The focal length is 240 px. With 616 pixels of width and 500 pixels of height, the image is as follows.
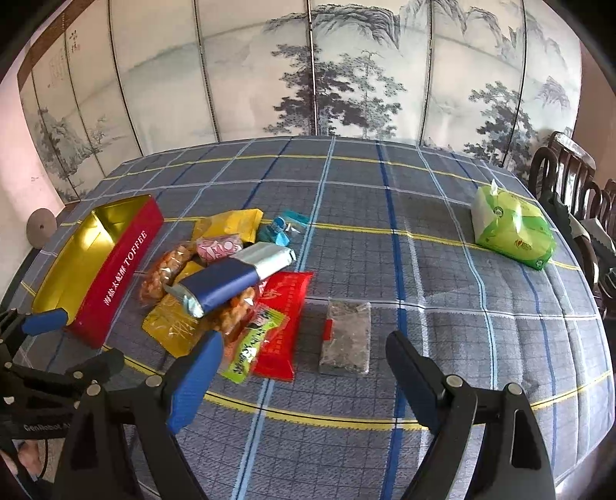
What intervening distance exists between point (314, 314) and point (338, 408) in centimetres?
8.7

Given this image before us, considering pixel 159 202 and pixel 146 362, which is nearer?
pixel 146 362

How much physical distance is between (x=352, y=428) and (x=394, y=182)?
0.359 meters

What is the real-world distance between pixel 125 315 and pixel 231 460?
0.199 m

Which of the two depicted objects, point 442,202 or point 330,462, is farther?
point 442,202

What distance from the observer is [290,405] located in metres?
0.159

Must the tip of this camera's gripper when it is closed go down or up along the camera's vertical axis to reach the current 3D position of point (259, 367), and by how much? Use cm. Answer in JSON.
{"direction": "down", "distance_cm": 4.4}

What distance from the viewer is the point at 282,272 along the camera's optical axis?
23.1cm

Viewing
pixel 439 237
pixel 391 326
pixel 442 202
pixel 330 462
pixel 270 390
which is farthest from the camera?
pixel 442 202

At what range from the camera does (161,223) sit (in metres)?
0.323

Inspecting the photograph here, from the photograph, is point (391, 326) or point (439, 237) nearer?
point (391, 326)

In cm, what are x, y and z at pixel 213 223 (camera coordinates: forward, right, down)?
(27.9, -11.4, -5.3)

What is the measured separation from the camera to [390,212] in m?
0.306

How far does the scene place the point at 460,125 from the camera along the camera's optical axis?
2.506 feet

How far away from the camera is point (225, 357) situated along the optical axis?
0.153m

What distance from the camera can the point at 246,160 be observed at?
0.446 m

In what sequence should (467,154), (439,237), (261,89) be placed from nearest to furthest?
(439,237) < (261,89) < (467,154)

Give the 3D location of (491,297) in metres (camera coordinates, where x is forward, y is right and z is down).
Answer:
(0.202, 0.211, 0.036)

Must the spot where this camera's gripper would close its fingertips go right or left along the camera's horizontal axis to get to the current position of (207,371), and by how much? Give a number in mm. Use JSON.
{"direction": "left", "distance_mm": 42}

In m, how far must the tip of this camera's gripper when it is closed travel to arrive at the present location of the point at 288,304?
0.077

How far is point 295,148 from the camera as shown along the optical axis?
18.59 inches

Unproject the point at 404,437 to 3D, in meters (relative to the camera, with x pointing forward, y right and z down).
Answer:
(0.132, 0.076, 0.129)

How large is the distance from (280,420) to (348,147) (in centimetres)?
50.4

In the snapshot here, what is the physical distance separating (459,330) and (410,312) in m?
0.055

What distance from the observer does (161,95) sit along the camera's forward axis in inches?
30.38

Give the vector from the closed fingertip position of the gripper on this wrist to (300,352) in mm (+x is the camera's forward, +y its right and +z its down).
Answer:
(59, -3, 36)

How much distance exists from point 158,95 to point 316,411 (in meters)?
1.342
